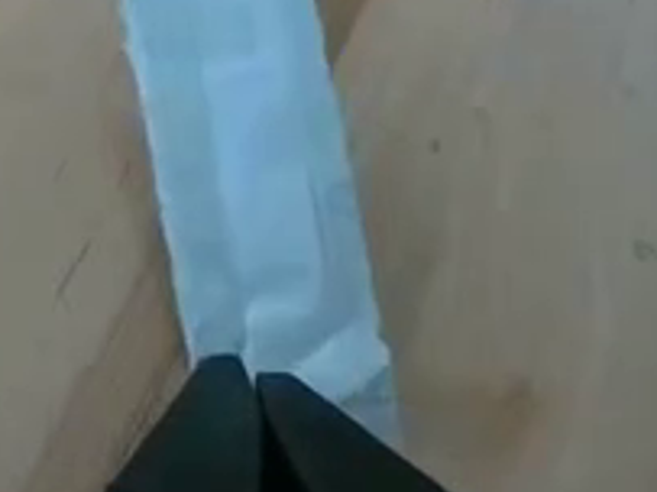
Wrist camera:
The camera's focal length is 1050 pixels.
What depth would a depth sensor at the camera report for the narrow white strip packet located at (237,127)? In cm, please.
11.3cm
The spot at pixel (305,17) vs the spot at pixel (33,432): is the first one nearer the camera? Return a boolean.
False
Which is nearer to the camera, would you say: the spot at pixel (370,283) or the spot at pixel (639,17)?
The spot at pixel (370,283)
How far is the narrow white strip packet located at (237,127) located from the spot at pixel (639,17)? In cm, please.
6.3cm
